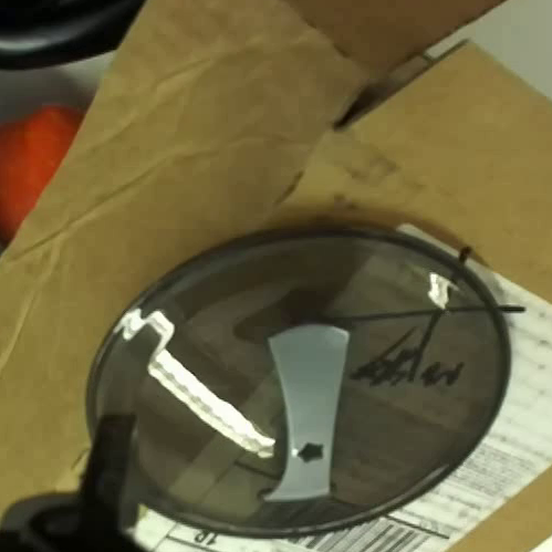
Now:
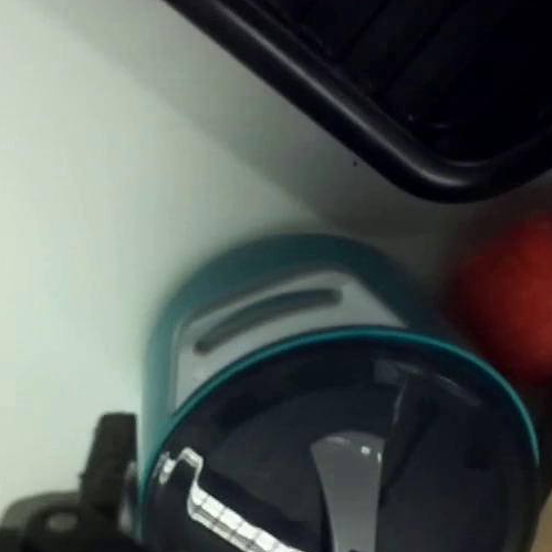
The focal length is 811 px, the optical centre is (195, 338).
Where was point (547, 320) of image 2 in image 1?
[24, 197]
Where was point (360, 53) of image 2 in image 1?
out of view
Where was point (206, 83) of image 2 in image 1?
out of view
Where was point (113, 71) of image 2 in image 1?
out of view
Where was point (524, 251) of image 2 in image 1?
[28, 131]
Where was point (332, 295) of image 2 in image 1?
out of view
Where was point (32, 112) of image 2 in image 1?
out of view
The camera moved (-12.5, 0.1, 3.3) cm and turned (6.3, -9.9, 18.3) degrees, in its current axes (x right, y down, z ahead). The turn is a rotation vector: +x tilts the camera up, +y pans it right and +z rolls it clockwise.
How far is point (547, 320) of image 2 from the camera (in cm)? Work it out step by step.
Match in image 1: (24, 197)
Lens distortion: small
Corrected for the turn = (24, 197) rotated by (-6.3, 9.9, -18.3) degrees = (145, 325)
Shift in x = 145 − 547 = -402 px
Pixels from centre = 145 − 195 = -50 px
Depth = (focal length × move right − pixels from centre × move ahead) ÷ shift = (811 × (-12.5) − (-50) × 3.3) ÷ (-402) = (-10137.5 − (-165)) ÷ (-402) = -9972.5 ÷ (-402) = 24.8 cm
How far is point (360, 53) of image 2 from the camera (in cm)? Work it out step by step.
Match in image 1: out of view, so can't triangulate
Depth by eye ≈ 24.7 cm
